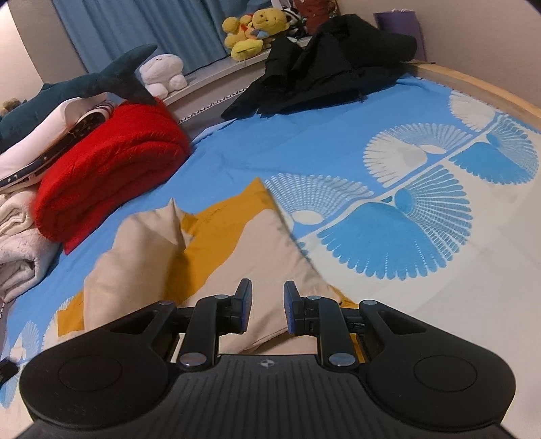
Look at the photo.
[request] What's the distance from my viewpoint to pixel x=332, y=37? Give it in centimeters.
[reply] 59.5 cm
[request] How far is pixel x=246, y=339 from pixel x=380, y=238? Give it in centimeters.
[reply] 21.5 cm
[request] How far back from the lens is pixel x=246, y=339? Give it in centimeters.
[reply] 25.7 cm
